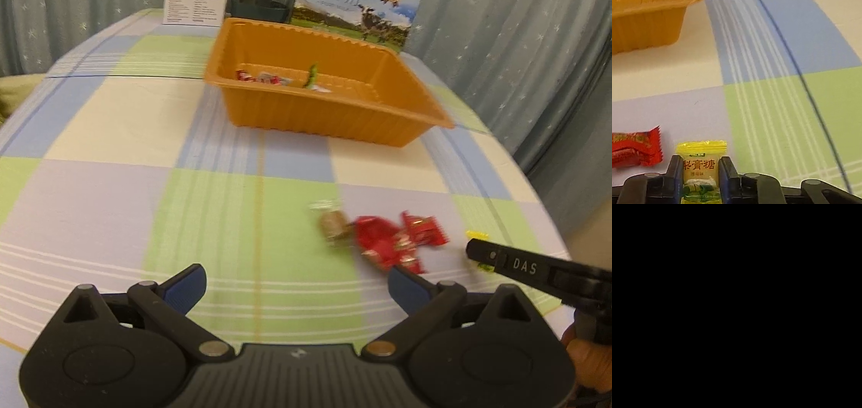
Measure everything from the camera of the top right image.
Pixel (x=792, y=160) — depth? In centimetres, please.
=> 19.6 centimetres
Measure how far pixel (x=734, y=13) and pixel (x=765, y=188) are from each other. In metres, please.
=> 0.281 metres
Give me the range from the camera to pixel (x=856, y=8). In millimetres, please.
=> 353 millimetres
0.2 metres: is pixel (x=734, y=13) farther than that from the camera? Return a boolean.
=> true
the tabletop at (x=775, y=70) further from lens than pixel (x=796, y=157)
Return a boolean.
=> true
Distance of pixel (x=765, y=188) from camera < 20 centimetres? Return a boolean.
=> true
